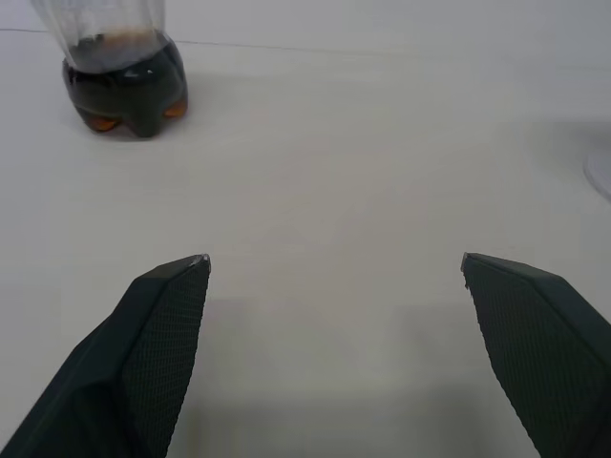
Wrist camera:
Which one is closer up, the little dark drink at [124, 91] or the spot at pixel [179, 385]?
spot at pixel [179, 385]
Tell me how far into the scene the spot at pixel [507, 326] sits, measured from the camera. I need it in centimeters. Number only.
8.0
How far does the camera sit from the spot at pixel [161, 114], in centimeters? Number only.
20.2
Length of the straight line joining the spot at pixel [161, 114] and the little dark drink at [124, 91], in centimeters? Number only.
2.3
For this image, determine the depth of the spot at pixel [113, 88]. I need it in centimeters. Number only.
18.0
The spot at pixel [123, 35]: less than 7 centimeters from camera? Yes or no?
no
